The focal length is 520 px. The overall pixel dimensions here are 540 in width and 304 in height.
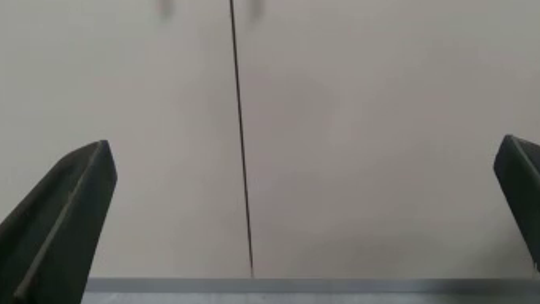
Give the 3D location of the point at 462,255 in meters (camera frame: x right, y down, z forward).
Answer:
(0.262, 0.141, 0.695)

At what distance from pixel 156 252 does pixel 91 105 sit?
242mm

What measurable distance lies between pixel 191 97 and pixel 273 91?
84 mm

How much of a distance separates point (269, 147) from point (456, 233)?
283 mm

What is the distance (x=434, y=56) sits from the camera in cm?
49.9

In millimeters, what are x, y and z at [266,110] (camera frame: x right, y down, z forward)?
(-4, -42, 541)

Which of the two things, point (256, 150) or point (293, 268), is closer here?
point (256, 150)

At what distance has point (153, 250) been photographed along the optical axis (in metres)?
0.689

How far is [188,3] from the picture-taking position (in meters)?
0.465

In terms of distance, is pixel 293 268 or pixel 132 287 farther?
pixel 132 287

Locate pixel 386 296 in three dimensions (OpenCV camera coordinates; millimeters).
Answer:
(187, 233, 820)

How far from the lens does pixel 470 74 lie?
0.513 meters

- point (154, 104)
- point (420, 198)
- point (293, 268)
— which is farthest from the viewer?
point (293, 268)

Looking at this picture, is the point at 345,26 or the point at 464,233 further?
the point at 464,233

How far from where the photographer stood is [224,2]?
46.5 centimetres

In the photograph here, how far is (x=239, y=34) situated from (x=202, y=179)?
191 millimetres

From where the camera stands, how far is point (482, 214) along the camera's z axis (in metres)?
0.643

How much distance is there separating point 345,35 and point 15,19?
302 mm

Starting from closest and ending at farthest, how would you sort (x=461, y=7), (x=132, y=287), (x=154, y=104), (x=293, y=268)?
(x=461, y=7), (x=154, y=104), (x=293, y=268), (x=132, y=287)

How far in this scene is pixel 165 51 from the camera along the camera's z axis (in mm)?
496

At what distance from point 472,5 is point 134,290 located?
25.61 inches

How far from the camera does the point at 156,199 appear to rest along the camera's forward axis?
2.051 ft

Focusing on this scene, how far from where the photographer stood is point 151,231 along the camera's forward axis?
0.662 meters
